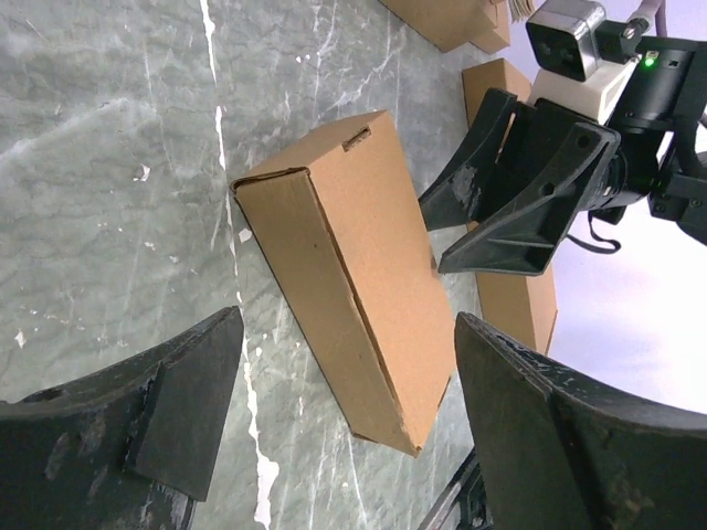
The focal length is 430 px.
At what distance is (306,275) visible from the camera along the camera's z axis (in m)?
0.22

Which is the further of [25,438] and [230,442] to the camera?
[230,442]

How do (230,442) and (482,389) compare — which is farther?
(230,442)

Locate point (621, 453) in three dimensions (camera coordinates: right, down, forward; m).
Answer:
(0.039, 0.027, 0.061)

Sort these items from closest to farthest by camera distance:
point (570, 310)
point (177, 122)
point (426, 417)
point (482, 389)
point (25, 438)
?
point (25, 438) → point (482, 389) → point (177, 122) → point (426, 417) → point (570, 310)

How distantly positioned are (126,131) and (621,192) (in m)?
0.33

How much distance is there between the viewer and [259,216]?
21.3cm

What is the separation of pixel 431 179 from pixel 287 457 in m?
0.29

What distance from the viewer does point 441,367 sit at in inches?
11.20

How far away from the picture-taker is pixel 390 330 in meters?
0.23

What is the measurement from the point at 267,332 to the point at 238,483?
0.07m

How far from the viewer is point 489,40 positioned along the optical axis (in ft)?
1.91

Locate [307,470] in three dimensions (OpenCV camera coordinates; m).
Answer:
(-0.026, 0.117, 0.248)

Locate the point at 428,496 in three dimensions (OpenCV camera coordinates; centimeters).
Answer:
(6.7, 20.3, 38.2)

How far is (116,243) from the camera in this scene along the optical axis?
6.45 inches

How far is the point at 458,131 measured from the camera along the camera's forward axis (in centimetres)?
51.1

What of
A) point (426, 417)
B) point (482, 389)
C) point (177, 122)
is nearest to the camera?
point (482, 389)

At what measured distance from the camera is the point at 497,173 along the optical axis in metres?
0.32

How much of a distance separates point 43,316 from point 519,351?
0.488ft

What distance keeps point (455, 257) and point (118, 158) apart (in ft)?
0.63

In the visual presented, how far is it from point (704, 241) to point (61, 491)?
40.2 centimetres

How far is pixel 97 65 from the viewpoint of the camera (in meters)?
0.16

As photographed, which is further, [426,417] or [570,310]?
[570,310]
